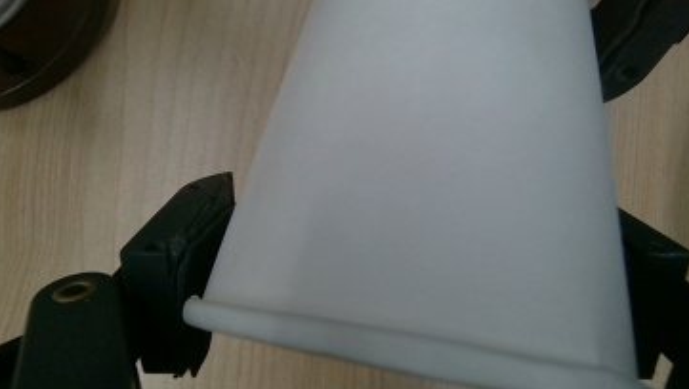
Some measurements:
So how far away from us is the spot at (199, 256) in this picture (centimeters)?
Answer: I'd estimate 7.2 cm.
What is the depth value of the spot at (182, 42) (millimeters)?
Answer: Its depth is about 162 mm.
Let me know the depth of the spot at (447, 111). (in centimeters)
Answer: The depth is 6.1 cm.
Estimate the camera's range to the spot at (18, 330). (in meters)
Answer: Its depth is about 0.148 m.
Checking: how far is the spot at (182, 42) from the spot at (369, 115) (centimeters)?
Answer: It's about 13.0 cm.
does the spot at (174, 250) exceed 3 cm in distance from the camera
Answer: yes
